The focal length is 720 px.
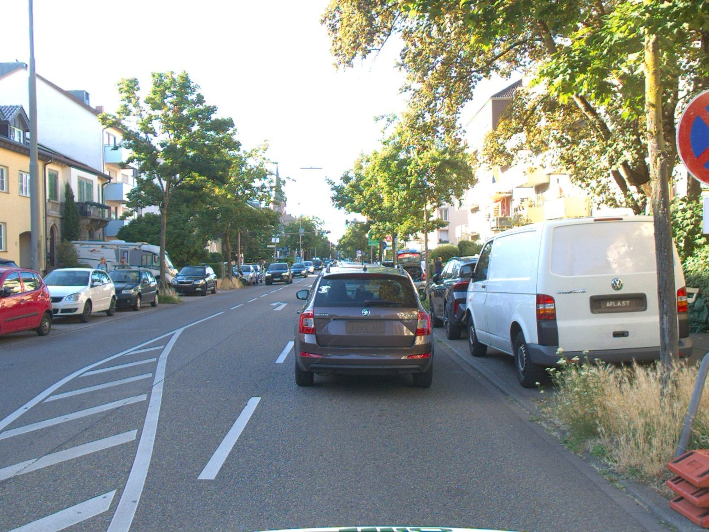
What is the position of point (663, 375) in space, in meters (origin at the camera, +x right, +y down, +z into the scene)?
(2.52, 0.85, 5.84)

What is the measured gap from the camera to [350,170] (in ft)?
181

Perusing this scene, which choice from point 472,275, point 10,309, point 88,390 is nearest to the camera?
point 88,390

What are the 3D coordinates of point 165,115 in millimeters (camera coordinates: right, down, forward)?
(-7724, -5847, 29225)

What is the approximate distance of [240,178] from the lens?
151 feet

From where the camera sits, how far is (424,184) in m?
24.8

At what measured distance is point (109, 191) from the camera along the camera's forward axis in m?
55.9

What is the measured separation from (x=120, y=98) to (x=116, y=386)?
2209 cm

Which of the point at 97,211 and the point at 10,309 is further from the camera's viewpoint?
the point at 97,211

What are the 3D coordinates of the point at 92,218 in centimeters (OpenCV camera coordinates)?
(-1764, -303, 4829)

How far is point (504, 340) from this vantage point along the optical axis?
9782mm

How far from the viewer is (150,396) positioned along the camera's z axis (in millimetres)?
8354

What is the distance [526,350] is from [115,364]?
6.41 meters

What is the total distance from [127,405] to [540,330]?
4669 millimetres

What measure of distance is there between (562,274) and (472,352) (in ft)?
14.2

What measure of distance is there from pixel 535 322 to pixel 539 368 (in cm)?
60

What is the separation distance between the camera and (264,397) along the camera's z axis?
26.8ft

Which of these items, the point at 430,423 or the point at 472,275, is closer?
the point at 430,423

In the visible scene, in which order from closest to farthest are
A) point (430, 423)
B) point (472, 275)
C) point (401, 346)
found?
1. point (430, 423)
2. point (401, 346)
3. point (472, 275)

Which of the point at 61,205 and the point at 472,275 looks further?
the point at 61,205

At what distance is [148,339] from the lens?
49.2ft

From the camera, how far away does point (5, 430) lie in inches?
267

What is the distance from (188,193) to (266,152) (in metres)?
13.7
